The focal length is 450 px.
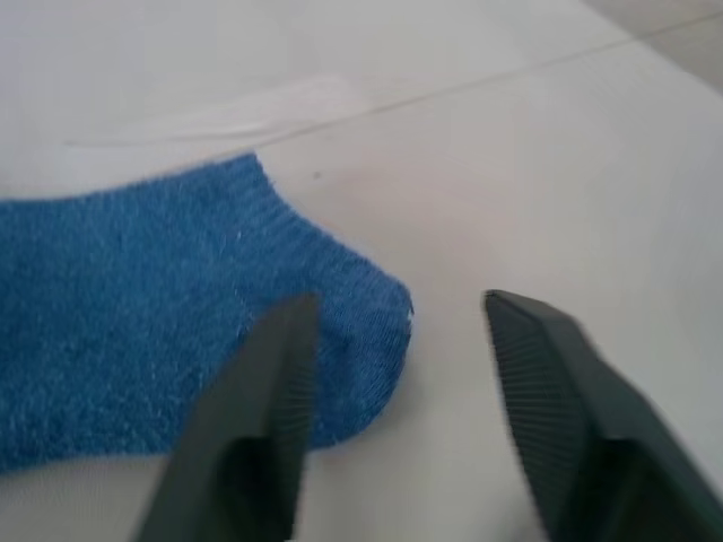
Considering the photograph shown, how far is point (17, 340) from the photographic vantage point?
10.8 cm

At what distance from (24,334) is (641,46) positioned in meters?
0.37

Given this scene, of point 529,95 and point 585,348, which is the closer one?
point 585,348

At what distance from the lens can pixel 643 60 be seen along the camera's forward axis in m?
0.28

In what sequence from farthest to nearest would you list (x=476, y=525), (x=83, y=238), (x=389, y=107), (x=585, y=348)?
(x=389, y=107) > (x=83, y=238) > (x=476, y=525) > (x=585, y=348)

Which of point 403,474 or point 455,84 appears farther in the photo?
point 455,84

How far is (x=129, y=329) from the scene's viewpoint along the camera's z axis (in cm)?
11.5

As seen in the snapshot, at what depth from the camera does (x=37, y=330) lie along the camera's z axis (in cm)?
11.1

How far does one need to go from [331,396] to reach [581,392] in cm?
5.9

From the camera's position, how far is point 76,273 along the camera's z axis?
0.12 metres

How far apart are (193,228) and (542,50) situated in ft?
0.78

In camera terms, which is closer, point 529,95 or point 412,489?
point 412,489

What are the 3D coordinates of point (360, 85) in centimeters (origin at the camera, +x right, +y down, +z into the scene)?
(-0.2, -8.9, 21.2)

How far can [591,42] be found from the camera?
0.936 ft

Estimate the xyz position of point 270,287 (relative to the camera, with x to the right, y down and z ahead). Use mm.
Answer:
(-28, 5, 135)

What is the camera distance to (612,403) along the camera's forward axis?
0.06 m

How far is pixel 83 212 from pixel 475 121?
0.17 m

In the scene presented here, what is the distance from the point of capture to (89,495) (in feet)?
0.30

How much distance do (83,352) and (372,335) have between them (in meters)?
0.07

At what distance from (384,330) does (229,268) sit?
52mm

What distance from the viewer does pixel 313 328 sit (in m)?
0.10

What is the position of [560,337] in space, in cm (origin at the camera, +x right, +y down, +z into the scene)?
(3.3, 1.1, 7.4)

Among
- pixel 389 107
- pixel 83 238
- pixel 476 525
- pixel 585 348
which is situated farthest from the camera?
pixel 389 107
